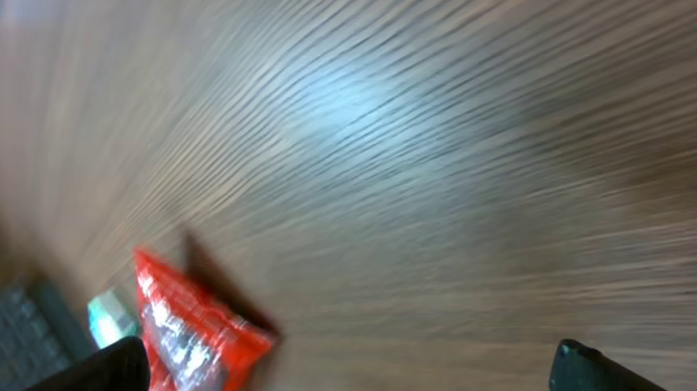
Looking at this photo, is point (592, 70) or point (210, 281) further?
point (210, 281)

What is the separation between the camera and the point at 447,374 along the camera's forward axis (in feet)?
0.552

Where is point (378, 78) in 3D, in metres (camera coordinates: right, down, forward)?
(0.010, -0.037, 0.134)

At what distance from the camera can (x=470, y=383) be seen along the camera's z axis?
0.162 metres

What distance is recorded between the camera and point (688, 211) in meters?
0.096

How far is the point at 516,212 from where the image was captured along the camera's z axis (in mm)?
123

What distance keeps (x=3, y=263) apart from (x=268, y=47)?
1083 mm

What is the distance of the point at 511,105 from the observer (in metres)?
0.112

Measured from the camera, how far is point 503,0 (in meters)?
0.104

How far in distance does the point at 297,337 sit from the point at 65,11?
0.792ft

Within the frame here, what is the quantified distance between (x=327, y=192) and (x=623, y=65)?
0.108m

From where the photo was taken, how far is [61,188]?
41.6 cm

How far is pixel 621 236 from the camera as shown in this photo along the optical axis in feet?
0.350

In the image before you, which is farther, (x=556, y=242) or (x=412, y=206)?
(x=412, y=206)

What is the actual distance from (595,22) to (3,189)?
76.8cm

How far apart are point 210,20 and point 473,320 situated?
158mm

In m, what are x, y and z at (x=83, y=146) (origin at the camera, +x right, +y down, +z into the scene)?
(-0.209, -0.038, 0.331)

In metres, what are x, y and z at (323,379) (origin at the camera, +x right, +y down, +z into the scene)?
(-0.014, 0.104, 0.234)

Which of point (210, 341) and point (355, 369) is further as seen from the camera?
point (210, 341)

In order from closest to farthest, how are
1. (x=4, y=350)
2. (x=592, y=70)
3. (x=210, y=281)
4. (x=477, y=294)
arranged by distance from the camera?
(x=592, y=70) → (x=477, y=294) → (x=210, y=281) → (x=4, y=350)

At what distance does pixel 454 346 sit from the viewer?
0.524 ft

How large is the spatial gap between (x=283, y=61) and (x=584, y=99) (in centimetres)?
10.3

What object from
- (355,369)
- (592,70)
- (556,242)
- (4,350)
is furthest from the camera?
(4,350)
